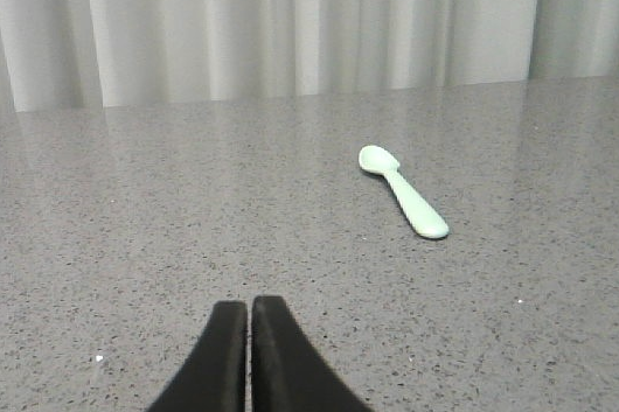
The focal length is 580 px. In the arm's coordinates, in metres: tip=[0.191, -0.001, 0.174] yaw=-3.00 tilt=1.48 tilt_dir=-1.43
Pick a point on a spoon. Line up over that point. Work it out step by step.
Spoon: at (376, 160)
Going straight down, the gripper lands: below the image
Error right in the image: about 0.118 m
Error up in the image: about 0.367 m
Image right, in the arm's axes = (cos(yaw), sin(yaw)) = (cos(-3.00), sin(-3.00)) = (-0.990, -0.141)
Image up, in the arm's axes = (-sin(yaw), cos(yaw)) = (0.141, -0.990)
Move = error right * image right + error up * image up = 0.118 * (-0.990, -0.141) + 0.367 * (0.141, -0.990) = (-0.065, -0.380) m
Target = tip + move = (0.191, -0.001) + (-0.065, -0.380) = (0.126, -0.381) m
Distance to move = sqrt((-0.065)^2 + (-0.380)^2) = 0.386 m
Lined up to begin with (within 0.02 m)? 0.386 >= 0.02, so no
